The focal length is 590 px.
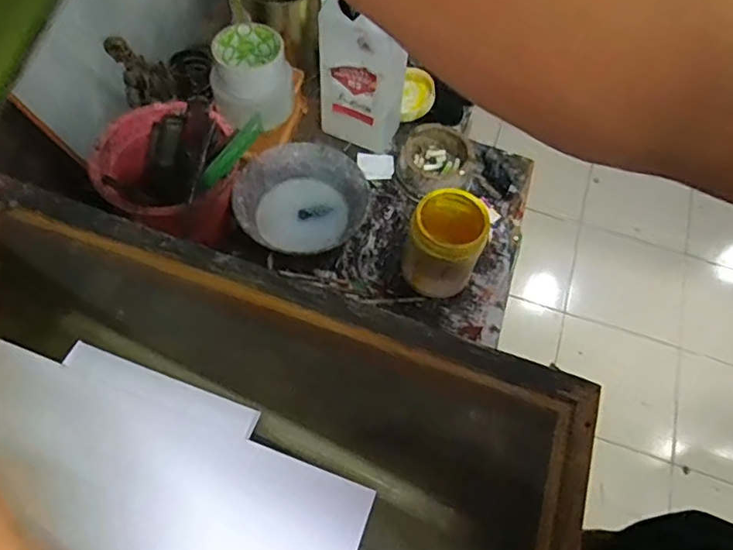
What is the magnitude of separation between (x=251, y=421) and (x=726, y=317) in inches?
54.05

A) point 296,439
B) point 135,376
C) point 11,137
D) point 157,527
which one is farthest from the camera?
point 11,137

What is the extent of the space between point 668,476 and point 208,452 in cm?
129.0

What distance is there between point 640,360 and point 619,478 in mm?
302

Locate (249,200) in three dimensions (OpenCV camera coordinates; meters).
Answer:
(-0.140, -0.090, 0.700)

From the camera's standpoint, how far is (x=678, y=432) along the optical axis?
1499 millimetres

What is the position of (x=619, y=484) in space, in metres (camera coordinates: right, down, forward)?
(0.584, 0.483, 1.386)

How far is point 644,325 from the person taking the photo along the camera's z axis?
4.919ft

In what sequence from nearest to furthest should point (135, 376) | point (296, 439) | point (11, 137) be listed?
point (135, 376), point (296, 439), point (11, 137)

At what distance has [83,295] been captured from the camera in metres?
0.64

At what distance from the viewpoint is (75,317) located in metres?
0.57

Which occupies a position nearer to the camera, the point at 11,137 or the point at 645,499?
the point at 11,137

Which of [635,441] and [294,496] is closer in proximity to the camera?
[294,496]

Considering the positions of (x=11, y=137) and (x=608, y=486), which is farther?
(x=608, y=486)

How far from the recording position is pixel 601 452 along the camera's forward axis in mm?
1416

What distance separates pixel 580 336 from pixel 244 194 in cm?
109.6

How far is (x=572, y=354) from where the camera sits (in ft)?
5.00

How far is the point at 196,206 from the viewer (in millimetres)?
586

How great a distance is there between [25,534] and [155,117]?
532 millimetres

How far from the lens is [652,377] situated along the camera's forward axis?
1507 mm

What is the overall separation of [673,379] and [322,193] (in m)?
1.19

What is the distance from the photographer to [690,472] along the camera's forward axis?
1.38 meters

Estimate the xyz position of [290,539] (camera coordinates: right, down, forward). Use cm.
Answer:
(-5.4, 18.9, 42.4)
